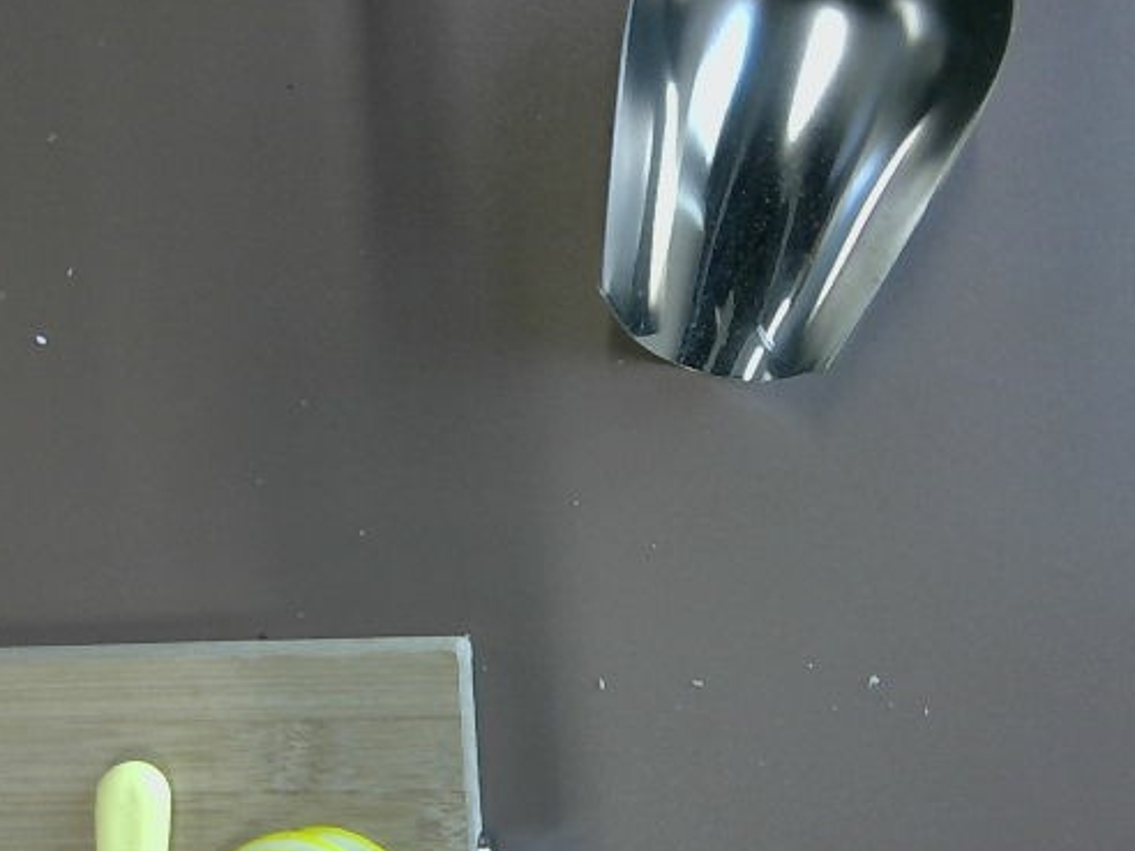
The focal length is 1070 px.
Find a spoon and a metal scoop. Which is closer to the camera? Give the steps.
Spoon: pixel (132, 806), depth ≈ 31.6 cm
Metal scoop: pixel (824, 5), depth ≈ 28.4 cm
Depths: 28.4 < 31.6
Closer to the camera: metal scoop
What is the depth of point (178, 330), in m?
0.335
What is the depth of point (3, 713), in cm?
32.7
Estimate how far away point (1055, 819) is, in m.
0.316
